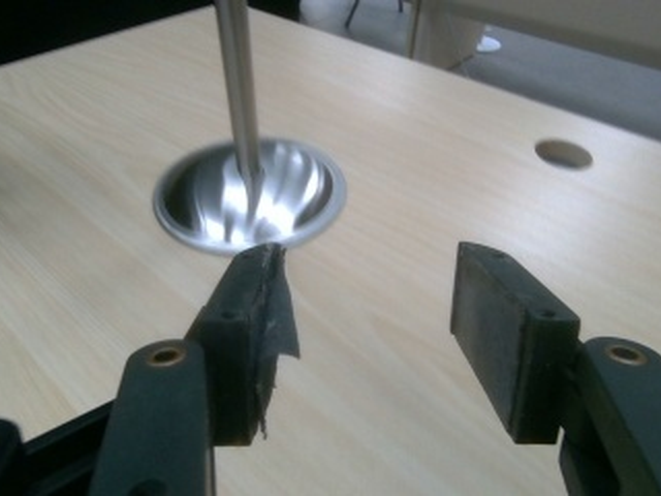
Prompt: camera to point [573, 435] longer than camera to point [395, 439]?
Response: No

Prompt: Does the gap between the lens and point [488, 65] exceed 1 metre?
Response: Yes

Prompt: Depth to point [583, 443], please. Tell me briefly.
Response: It's 0.068 metres away.

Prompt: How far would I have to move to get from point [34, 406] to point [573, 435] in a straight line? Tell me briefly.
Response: Just about 0.255 metres.

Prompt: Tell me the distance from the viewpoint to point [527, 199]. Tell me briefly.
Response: Its depth is about 0.363 metres.

